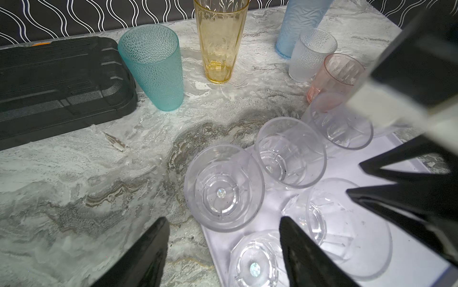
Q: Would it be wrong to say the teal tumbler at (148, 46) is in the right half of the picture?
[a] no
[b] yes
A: b
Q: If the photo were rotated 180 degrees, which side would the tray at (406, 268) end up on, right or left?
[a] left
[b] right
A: a
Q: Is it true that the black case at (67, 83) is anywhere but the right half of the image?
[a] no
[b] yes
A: b
